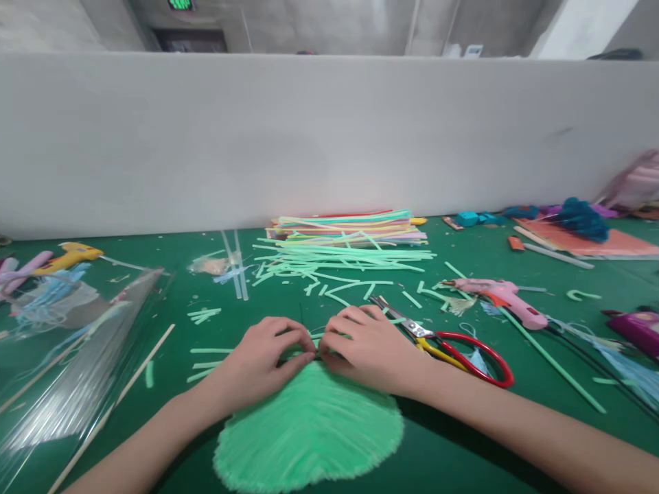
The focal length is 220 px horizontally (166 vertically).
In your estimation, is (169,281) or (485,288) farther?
(169,281)

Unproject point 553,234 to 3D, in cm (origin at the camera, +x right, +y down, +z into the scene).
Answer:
(56.1, -4.2, 54.9)

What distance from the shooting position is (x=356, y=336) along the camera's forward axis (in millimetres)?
234

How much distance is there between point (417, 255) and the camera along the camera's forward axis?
45.7 centimetres

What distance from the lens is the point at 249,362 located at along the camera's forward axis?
21.5cm

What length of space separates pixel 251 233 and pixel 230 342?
354 mm

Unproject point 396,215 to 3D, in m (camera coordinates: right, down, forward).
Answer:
(0.150, -0.094, 0.490)

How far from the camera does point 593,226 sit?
1.703 feet

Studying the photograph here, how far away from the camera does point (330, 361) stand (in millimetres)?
258

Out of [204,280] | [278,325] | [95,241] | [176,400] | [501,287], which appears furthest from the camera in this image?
[95,241]

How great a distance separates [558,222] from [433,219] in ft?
1.087

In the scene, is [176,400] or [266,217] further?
[266,217]

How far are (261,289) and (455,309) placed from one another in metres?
0.326

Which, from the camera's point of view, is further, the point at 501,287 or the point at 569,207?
the point at 569,207

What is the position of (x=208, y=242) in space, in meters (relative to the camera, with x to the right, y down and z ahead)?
(-0.288, -0.013, 0.523)

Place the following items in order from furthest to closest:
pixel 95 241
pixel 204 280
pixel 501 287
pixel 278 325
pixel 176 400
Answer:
pixel 95 241 → pixel 204 280 → pixel 501 287 → pixel 278 325 → pixel 176 400

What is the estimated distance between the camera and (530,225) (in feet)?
1.934

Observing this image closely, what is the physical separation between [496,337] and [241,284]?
413 mm

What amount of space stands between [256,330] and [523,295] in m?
0.438

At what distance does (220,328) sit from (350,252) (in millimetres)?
279

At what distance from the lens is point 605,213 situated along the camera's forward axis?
0.630 metres

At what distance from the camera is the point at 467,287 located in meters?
0.368

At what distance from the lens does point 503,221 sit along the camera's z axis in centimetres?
61.0
